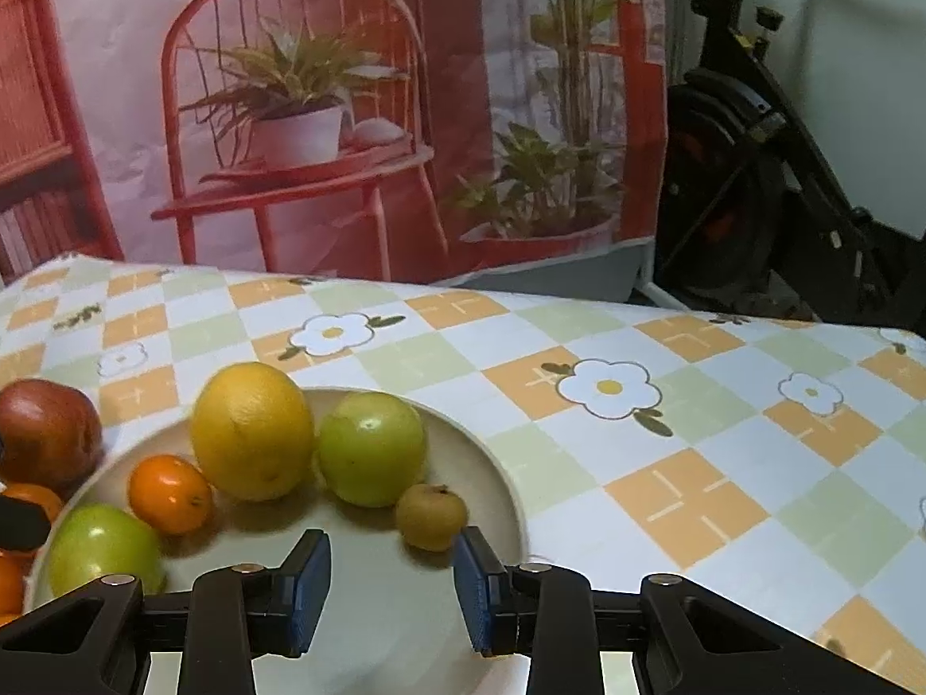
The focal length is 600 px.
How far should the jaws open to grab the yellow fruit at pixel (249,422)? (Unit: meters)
I'd say 0.052 meters.
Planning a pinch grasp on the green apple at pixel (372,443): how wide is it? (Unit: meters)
0.045 meters wide.
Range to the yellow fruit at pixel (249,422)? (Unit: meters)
Maybe 0.234 meters.
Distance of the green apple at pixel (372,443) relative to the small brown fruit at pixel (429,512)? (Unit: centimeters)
Just about 3.5 centimeters.
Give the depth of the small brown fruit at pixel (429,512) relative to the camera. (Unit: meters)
The depth is 0.217 meters.
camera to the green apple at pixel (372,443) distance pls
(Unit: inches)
Around 9.1 inches.
